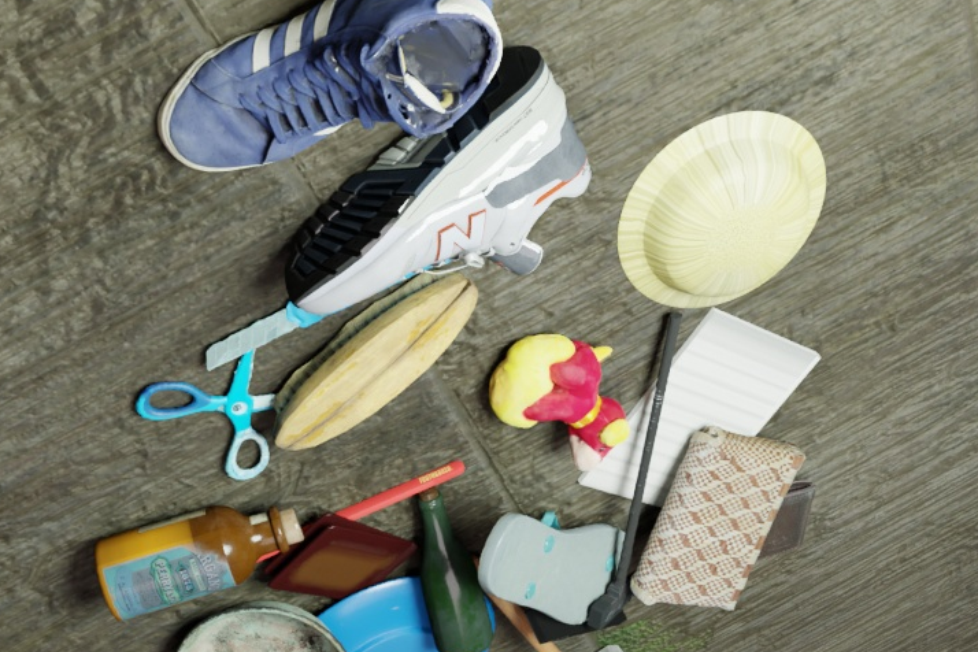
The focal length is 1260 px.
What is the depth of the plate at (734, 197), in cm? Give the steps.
Edge pixels: (622, 208), (823, 208)
Real size across the view ~ 16.1 cm
Size in the image = 823 - 622 = 201 px
Distance = focal length * real size / size in the image = 1260 * 16.1 / 201 = 100.9 cm
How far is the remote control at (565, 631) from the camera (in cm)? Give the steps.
Edge pixels: (527, 618), (626, 621)
Real size across the view ~ 9.7 cm
Size in the image = sqrt((626 - 527)**2 + (621 - 618)**2) = 99 px
Distance = focal length * real size / size in the image = 1260 * 9.7 / 99 = 123.5 cm
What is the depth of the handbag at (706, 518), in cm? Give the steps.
Edge pixels: (753, 437), (681, 604)
Real size across the view ~ 17.5 cm
Size in the image = sqrt((753 - 681)**2 + (604 - 437)**2) = 182 px
Distance = focal length * real size / size in the image = 1260 * 17.5 / 182 = 121.2 cm
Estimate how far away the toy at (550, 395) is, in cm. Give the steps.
Edge pixels: (489, 404), (620, 405)
Real size across the view ~ 10.9 cm
Size in the image = sqrt((620 - 489)**2 + (405 - 404)**2) = 131 px
Distance = focal length * real size / size in the image = 1260 * 10.9 / 131 = 104.8 cm
